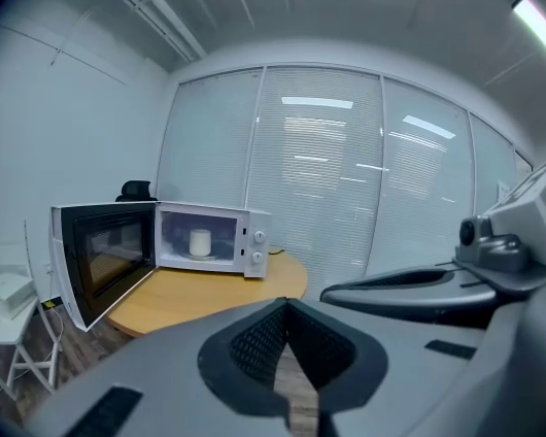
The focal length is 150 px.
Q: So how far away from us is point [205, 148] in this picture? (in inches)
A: 55.4 inches
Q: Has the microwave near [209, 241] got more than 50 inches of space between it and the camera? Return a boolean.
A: false
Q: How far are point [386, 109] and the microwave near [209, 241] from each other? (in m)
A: 1.667 metres
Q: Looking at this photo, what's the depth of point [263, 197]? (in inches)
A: 51.0 inches
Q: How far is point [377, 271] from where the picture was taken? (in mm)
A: 1095 millimetres
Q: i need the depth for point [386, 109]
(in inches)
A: 39.0 inches
